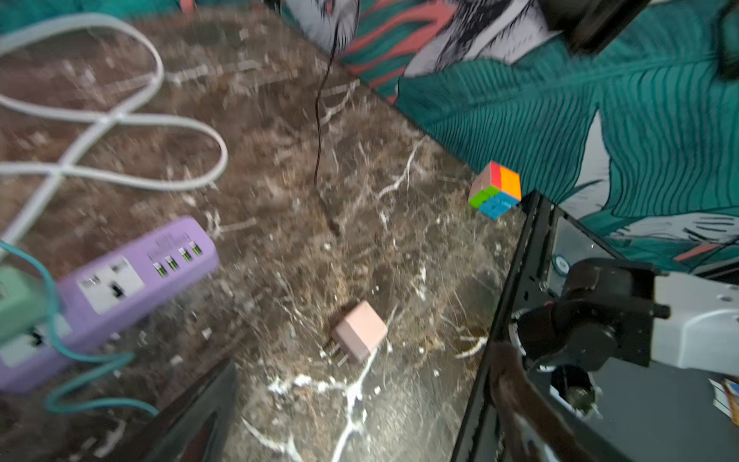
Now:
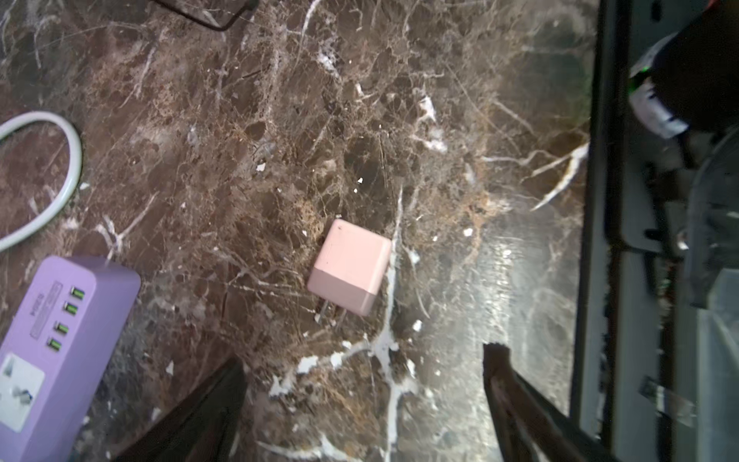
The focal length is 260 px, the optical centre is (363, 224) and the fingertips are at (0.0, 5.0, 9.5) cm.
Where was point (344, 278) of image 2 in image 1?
[359, 335]
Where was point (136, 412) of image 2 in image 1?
[161, 351]
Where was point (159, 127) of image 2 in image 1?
[279, 186]
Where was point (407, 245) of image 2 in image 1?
[388, 338]
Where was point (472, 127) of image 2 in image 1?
[440, 296]
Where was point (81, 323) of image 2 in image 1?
[189, 269]
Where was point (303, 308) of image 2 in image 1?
[315, 342]
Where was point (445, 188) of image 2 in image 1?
[417, 319]
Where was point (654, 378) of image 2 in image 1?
out of view
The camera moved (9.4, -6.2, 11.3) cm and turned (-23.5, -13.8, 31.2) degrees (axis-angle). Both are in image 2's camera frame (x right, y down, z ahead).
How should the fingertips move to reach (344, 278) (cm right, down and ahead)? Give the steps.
In image 1: (359, 335)
Lens distortion: small
With the camera's turn undone = (359, 335) rotated by (23.5, 13.8, -31.2) degrees = (447, 199)
Shift in x = 447 - 344 = 103 px
Pixels from centre = 447 - 363 = 84 px
Depth = (focal length * move right - pixels from centre * move ahead) / shift = (260 * 9.4 - 84 * 11.3) / 103 = (2444 - 949.2) / 103 = 1494.8 / 103 = 14.5 cm
Right of the camera ≈ -1.0 cm
Down from the camera ≈ 2.8 cm
From the fingertips = (right, down, depth) - fingertips = (-1.0, 2.8, 14.5) - (0.0, 5.0, 9.5) = (-1.0, -2.2, 5.0) cm
Between the fingers? no
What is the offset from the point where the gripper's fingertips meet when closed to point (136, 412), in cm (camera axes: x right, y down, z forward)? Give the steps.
In image 1: (161, 351)
Lens distortion: small
With the camera's turn undone = (161, 351) rotated by (23.5, 13.8, -31.2) degrees = (310, 282)
Shift in x = 310 - 136 = 174 px
Pixels from centre = 310 - 363 = -53 px
Depth = (focal length * move right - pixels from centre * move ahead) / shift = (260 * 9.4 - (-53) * 11.3) / 174 = (2444 - (-598.9)) / 174 = 3042.9 / 174 = 17.5 cm
Right of the camera ≈ -15.3 cm
Down from the camera ≈ 12.0 cm
From the fingertips = (right, down, depth) - fingertips = (-15.3, 12.0, 17.5) - (0.0, 5.0, 9.5) = (-15.3, 7.0, 8.0) cm
Between the fingers? no
